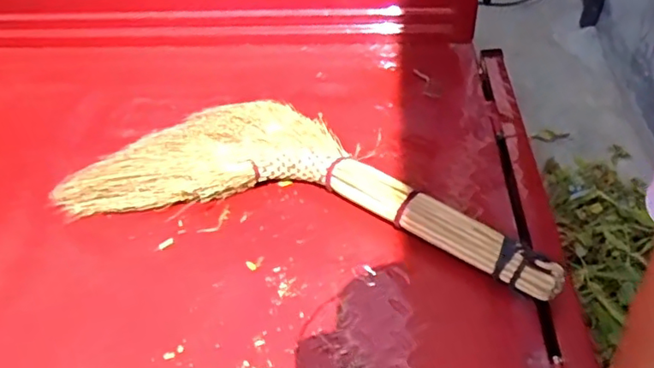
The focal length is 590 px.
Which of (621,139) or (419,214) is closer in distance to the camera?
(419,214)

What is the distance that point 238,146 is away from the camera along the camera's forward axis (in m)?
0.872

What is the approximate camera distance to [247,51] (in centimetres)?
115.5

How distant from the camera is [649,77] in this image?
1634 mm

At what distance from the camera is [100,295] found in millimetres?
735

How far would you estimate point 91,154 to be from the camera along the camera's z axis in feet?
3.166

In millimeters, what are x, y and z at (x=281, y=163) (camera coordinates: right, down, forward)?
(-64, -29, 828)

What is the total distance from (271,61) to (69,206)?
47.8 centimetres

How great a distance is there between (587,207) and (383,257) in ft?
3.223

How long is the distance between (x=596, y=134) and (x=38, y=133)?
1.528 metres

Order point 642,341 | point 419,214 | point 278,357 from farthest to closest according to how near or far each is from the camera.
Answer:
point 419,214
point 278,357
point 642,341

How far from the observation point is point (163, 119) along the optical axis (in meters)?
1.014

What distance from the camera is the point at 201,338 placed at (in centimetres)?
67.9

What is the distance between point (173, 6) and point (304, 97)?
12.47 inches

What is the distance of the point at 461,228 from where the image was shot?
2.365 ft

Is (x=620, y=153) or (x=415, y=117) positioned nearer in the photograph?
(x=415, y=117)

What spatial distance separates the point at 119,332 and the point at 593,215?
1.231 m

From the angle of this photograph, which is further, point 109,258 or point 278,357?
point 109,258

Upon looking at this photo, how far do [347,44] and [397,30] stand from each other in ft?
0.327

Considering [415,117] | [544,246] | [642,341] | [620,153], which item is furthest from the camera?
[620,153]

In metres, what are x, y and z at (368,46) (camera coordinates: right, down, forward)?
(0.080, -0.266, 1.147)

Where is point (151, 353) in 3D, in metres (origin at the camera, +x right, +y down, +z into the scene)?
(-0.196, 0.190, 0.665)

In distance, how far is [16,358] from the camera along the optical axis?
2.229ft
